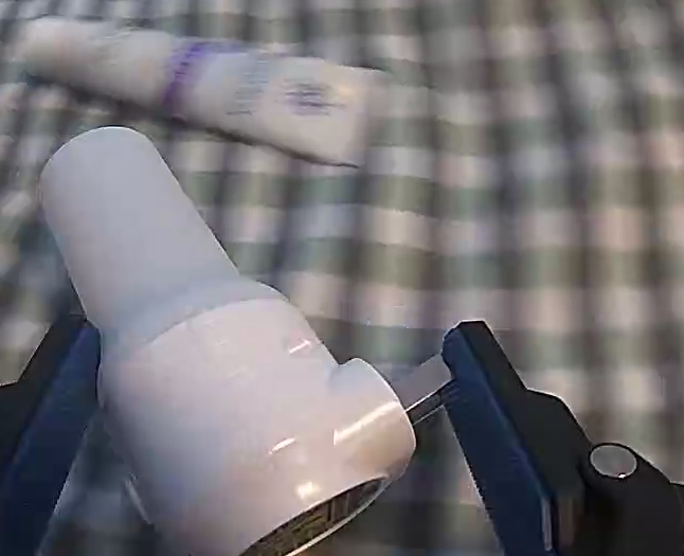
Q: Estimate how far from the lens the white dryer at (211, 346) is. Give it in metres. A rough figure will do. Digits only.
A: 0.09
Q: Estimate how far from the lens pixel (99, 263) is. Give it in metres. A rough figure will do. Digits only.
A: 0.11
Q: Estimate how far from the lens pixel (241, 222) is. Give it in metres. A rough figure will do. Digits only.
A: 0.16
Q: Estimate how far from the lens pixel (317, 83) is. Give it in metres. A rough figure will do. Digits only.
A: 0.17
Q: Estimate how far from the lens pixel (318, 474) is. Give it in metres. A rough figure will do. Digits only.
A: 0.09
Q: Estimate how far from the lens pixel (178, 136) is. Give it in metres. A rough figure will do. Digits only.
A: 0.18
